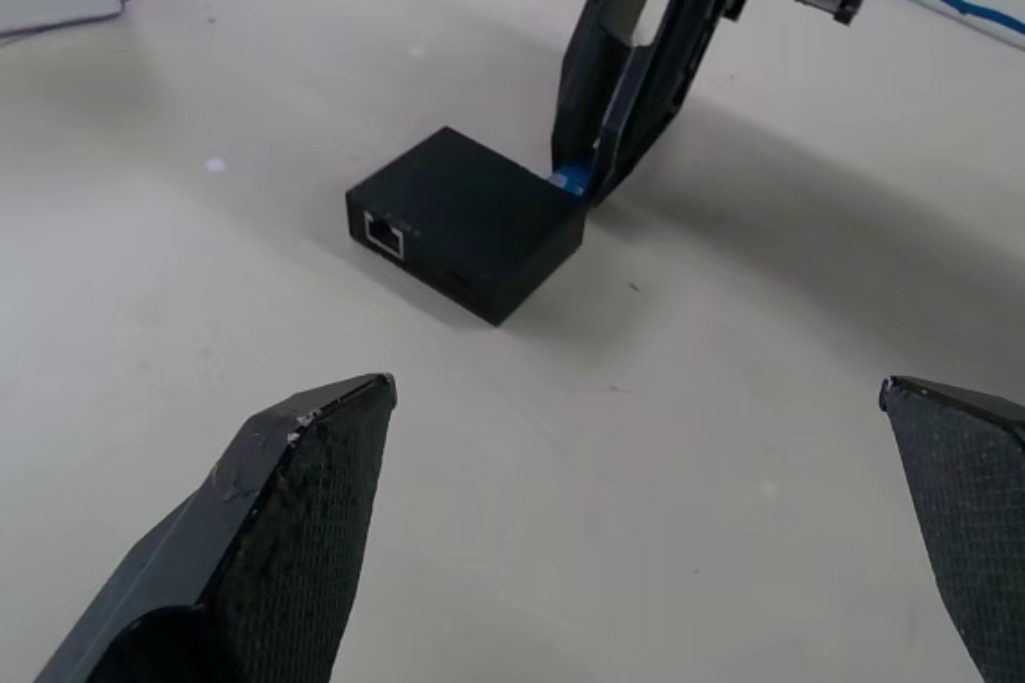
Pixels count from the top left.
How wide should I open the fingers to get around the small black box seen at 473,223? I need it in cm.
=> 5.7cm
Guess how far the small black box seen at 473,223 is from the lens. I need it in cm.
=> 19.7cm
